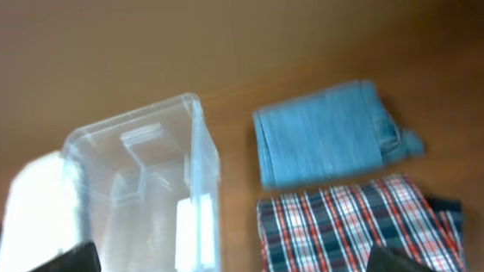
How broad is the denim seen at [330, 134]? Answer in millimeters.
approx. 227 mm
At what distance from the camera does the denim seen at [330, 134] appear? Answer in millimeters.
approx. 478 mm
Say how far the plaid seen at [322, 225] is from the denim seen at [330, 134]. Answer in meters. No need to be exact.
approx. 0.16 m
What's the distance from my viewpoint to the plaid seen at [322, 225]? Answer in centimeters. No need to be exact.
approx. 39 cm
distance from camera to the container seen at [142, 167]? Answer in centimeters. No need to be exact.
approx. 60 cm
